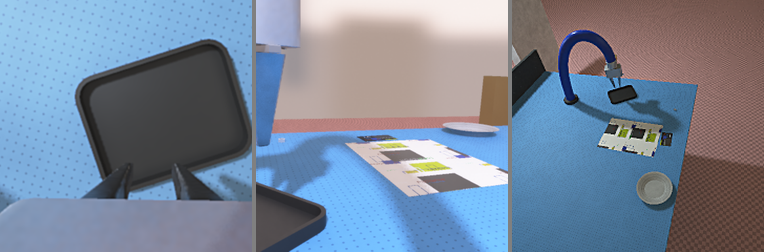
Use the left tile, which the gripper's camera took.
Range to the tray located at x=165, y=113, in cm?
Estimated at 22.0 cm.
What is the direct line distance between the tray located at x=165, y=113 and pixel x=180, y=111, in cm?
roughly 1.7 cm
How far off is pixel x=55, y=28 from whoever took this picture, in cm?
It's roughly 21.7 cm from the lens.
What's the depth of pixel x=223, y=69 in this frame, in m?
Maybe 0.203 m.
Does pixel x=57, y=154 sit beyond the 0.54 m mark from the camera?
No.
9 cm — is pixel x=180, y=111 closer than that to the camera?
No.
